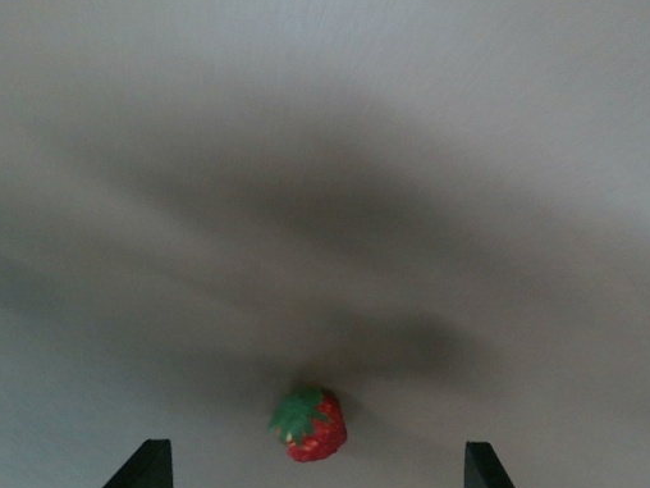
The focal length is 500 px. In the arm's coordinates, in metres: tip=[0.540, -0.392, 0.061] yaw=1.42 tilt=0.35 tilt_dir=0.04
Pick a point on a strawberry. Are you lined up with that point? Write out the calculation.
Strawberry: at (310, 424)
Where the gripper would land: (317, 343)
Error right in the image ≈ -0.005 m
Error up in the image ≈ -0.027 m
Image right, in the arm's axes = (cos(yaw), sin(yaw)) = (cos(1.42), sin(1.42)) = (0.150, 0.989)
Image up, in the arm's axes = (-sin(yaw), cos(yaw)) = (-0.989, 0.150)
Move = error right × image right + error up × image up = -0.005 × (0.150, 0.989) + (-0.027) × (-0.989, 0.150) = (0.026, -0.009) m
Target = tip + move = (0.540, -0.392) + (0.026, -0.009) = (0.566, -0.401) m
Length of the move = √(0.026² + (-0.009)²) = 0.028 m
Lined up (within 0.02 m)? 0.028 ≥ 0.02, so no
